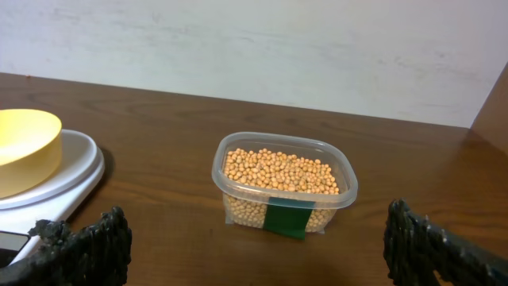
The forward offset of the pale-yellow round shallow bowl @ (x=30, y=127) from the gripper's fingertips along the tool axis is 8.1 inches.
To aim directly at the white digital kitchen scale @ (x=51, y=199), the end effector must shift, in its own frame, down.
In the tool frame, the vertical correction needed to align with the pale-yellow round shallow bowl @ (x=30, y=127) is 1.5 inches down.
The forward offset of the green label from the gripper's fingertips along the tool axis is 5.7 inches.
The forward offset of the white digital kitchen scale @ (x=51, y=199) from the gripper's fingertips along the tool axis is 5.6 inches.
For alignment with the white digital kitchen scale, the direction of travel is left.
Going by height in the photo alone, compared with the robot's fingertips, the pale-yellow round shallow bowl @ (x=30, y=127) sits higher.
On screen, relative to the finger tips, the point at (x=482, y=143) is higher.
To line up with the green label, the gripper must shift right.
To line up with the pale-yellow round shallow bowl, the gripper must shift left.
